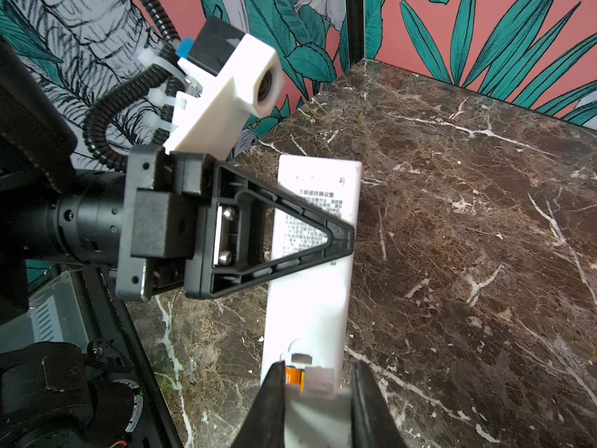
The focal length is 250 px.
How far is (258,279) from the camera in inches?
5.19

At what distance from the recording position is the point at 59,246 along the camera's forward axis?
15.3 centimetres

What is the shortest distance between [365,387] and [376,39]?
0.744 metres

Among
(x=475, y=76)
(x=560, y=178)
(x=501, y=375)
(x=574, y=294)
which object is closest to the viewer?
(x=501, y=375)

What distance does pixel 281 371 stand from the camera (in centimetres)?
8.3

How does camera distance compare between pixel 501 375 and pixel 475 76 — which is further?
pixel 475 76

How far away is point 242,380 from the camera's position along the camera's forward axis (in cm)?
31.2

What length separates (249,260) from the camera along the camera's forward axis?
0.483 ft

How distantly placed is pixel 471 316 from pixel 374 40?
0.632 m

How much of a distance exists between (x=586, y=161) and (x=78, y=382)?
0.684m

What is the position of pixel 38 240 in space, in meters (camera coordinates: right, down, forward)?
(-0.145, 0.009, 0.151)

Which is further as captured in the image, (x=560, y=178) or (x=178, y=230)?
(x=560, y=178)

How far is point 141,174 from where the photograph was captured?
0.112 m

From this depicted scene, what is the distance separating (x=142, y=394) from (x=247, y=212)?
320mm

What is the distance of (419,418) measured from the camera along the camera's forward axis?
248 mm

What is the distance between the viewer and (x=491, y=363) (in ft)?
0.839

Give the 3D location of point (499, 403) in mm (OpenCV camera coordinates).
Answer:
(207, 172, 237)
